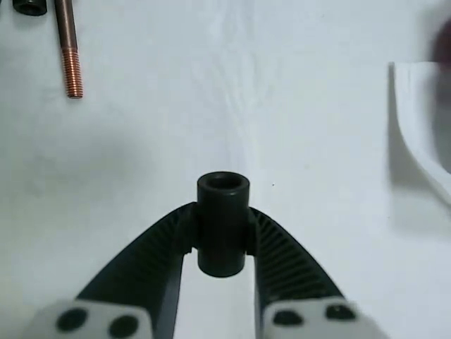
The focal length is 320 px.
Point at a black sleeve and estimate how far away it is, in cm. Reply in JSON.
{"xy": [223, 211], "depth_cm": 12.0}
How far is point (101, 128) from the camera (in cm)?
20.4
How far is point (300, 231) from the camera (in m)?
0.220
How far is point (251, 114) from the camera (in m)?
0.217
